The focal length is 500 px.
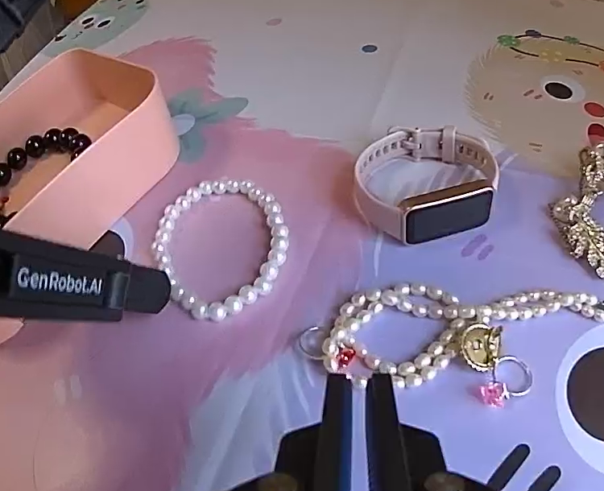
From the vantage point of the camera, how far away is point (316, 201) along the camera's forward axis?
23.7 centimetres

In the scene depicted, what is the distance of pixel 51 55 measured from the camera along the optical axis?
40.4 cm

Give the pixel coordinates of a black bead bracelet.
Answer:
(33, 164)

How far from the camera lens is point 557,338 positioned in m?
0.17

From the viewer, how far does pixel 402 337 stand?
187 millimetres

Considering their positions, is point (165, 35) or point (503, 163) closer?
point (503, 163)

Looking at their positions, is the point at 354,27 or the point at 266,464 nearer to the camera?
the point at 266,464

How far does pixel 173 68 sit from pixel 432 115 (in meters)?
0.19

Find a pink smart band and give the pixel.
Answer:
[428,188]

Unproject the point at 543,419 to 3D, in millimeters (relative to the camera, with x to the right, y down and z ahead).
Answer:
(87, 64, 157)

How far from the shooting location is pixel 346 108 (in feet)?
0.91

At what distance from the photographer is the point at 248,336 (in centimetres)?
19.9

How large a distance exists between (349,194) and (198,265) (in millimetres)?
80

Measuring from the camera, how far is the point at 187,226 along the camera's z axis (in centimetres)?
24.1

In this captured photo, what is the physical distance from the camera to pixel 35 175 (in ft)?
0.94

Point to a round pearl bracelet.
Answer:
(222,249)

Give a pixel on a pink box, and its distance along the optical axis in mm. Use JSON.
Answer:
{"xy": [150, 128], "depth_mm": 242}

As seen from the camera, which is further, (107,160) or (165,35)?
(165,35)

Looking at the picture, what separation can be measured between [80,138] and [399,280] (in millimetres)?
211

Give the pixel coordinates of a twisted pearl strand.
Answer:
(419, 341)

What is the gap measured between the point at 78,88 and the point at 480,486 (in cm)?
34.4

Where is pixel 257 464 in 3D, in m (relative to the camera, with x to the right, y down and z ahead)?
(-0.018, 0.079, 0.166)
